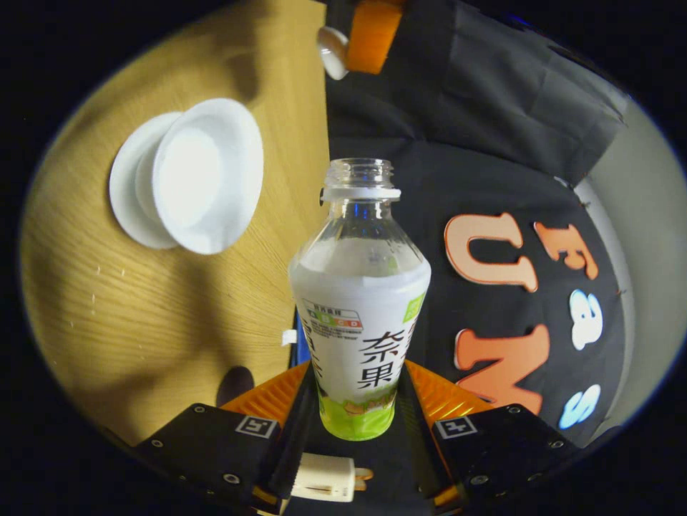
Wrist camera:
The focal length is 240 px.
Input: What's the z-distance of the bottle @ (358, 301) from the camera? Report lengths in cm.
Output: 6.9
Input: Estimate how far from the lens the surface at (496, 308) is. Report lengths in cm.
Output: 50.8
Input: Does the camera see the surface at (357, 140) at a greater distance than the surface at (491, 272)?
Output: yep
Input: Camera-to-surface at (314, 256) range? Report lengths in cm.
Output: 7.9
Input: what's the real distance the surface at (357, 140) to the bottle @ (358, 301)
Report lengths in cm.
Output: 81.6
